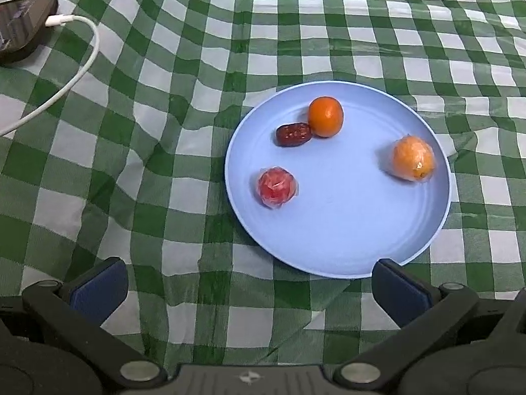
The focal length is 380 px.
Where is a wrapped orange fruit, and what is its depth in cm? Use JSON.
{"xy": [413, 158], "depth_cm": 30.0}
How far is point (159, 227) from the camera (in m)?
0.30
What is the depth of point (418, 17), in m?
0.44
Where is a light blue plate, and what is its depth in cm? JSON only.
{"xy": [344, 237], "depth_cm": 29.7}
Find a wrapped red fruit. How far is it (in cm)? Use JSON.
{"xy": [276, 187], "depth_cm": 29.8}
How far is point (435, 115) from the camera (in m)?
0.36
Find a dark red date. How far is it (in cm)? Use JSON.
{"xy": [294, 135], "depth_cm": 33.8}
